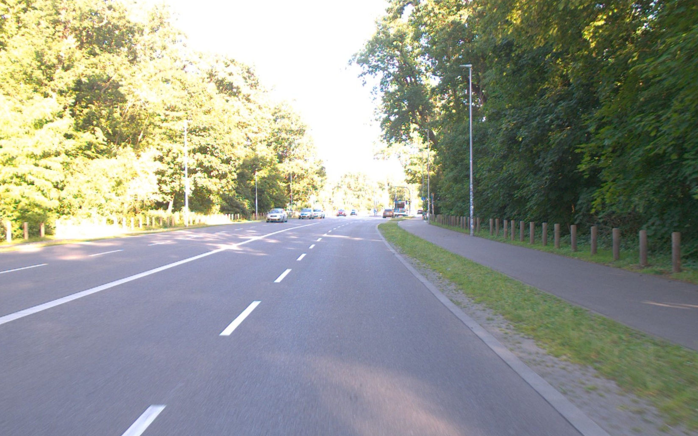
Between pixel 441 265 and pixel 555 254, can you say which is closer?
pixel 441 265

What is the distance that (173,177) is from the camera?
200 ft

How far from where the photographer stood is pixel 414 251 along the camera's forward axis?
82.6 feet

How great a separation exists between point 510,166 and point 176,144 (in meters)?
36.2

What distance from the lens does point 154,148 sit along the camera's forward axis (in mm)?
58951

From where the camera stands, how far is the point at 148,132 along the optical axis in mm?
61584

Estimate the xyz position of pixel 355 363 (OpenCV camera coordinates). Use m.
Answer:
(0.07, 1.41, 6.97)

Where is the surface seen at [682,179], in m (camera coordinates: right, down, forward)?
(7.90, -0.87, 16.21)

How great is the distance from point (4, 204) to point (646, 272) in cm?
3007

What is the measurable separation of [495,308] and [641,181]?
10.5 m

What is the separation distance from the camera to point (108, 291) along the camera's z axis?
1260 centimetres

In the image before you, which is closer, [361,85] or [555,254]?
[555,254]

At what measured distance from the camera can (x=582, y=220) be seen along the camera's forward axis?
23819 mm

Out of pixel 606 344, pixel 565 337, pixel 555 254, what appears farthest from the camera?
pixel 555 254

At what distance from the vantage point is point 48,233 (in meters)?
36.1

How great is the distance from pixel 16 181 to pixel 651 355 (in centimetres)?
3384

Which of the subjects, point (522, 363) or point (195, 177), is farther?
point (195, 177)

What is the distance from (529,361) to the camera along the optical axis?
726cm

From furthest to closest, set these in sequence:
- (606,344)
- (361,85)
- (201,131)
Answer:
(361,85) > (201,131) > (606,344)

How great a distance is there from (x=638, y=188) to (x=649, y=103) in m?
2.19

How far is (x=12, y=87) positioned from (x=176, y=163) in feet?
62.6

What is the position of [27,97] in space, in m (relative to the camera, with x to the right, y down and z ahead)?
(-18.63, -6.68, 39.56)

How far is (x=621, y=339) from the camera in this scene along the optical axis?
26.3 ft
